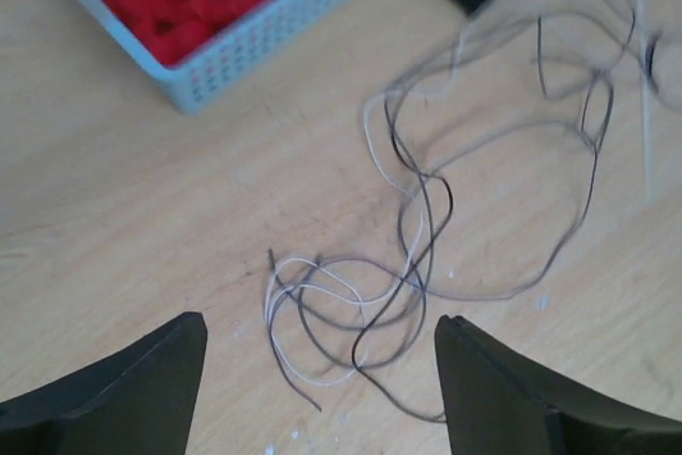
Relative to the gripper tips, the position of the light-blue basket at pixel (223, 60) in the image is higher.
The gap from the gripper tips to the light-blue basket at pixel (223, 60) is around 31.4 cm.
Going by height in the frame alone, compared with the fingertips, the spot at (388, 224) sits higher.
